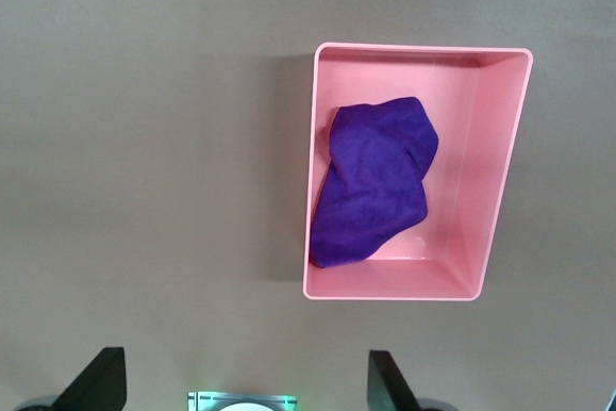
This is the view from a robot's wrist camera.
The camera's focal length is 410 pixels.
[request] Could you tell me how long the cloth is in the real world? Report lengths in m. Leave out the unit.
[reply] 0.237
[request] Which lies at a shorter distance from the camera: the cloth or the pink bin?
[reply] pink bin
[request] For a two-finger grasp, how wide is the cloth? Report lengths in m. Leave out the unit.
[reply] 0.140
